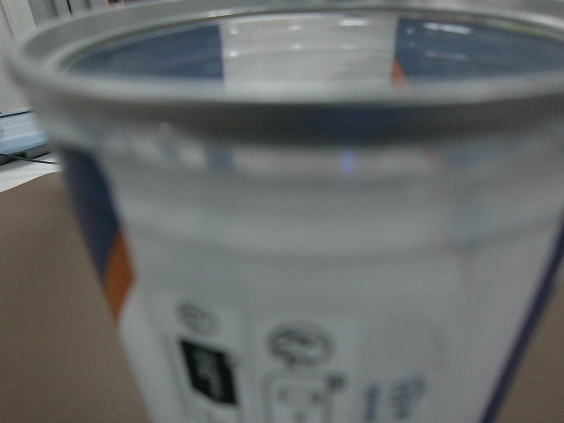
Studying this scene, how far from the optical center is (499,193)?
11.1 centimetres

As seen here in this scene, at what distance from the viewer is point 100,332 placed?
0.932 ft

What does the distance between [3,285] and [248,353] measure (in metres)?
0.33

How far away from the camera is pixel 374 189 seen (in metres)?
0.09

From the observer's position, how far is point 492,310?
118mm

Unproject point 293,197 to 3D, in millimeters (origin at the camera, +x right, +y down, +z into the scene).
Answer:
(2, -3, 80)

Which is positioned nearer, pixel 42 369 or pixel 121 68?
pixel 121 68

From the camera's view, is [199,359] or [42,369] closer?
[199,359]

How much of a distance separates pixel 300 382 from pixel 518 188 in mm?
83

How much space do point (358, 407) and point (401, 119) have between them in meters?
0.07

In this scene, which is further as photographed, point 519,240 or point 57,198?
point 57,198

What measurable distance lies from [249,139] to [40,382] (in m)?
0.25

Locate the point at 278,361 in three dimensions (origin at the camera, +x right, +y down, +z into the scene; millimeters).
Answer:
(-1, 31, 85)

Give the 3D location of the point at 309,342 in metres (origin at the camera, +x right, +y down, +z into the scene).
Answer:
(0.006, 0.026, 0.083)

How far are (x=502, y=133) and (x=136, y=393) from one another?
0.775 ft

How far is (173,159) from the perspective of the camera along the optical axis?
87 mm

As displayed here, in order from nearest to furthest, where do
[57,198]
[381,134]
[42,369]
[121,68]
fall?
[381,134] → [121,68] → [42,369] → [57,198]

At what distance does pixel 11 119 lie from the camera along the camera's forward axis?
86.0cm

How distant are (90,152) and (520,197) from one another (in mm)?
118

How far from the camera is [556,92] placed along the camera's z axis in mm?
126

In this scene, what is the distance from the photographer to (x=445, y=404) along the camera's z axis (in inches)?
4.63

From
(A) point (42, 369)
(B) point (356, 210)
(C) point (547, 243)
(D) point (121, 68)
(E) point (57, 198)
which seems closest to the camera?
(B) point (356, 210)

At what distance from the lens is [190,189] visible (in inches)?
3.28
